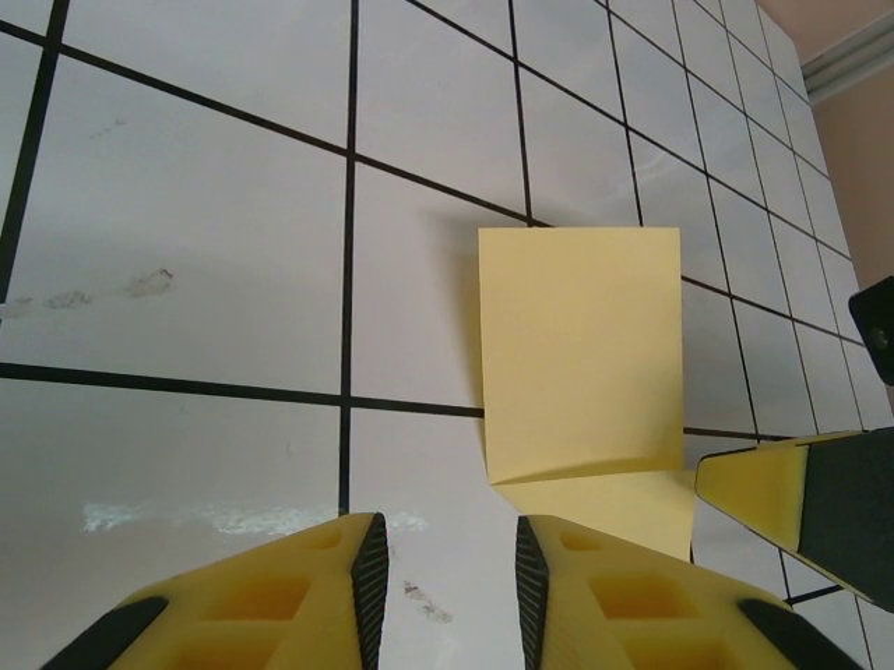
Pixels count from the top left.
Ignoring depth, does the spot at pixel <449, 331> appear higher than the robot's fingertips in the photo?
Yes.
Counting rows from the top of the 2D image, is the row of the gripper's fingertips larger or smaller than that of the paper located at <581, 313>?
Larger.
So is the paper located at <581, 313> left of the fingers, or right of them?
Right.
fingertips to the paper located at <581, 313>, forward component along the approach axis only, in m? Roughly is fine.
Around 0.14 m.
